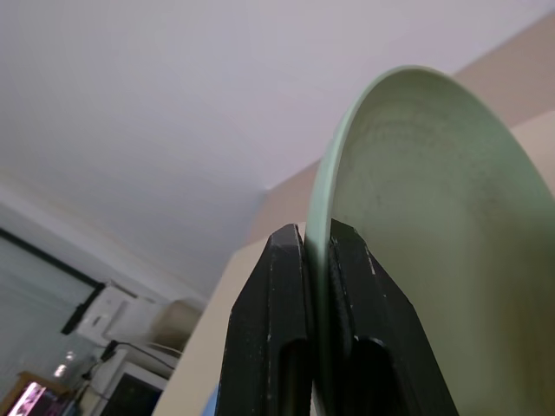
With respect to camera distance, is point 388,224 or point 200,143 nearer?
point 388,224

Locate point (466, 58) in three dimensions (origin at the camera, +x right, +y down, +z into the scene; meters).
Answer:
(0.289, -0.225, 0.509)

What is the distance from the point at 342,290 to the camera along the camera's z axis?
66 millimetres

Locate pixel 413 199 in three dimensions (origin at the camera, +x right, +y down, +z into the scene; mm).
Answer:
(62, -4, 151)

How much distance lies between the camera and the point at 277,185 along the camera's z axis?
0.877m

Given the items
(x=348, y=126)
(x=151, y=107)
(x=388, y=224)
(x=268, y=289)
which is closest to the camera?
(x=268, y=289)

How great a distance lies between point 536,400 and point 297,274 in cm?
14.6

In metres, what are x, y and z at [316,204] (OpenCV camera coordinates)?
(0.011, -0.001, 0.085)

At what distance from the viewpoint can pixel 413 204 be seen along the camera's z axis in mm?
151

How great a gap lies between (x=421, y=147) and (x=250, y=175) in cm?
72.9

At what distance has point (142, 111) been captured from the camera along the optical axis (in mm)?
818

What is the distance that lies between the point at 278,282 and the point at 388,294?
0.021 m

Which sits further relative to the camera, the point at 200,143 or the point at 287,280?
the point at 200,143

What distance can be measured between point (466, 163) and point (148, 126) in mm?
809

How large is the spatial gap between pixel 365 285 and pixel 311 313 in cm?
1.2

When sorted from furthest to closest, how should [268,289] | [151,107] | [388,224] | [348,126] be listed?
[151,107], [388,224], [348,126], [268,289]

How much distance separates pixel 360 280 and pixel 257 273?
2.1 cm

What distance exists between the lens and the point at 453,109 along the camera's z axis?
0.164 metres

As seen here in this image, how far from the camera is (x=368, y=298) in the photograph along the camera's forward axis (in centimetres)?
6.4

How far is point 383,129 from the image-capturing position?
0.457ft

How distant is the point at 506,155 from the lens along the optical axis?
18.1 cm

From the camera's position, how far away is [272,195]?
0.865 m
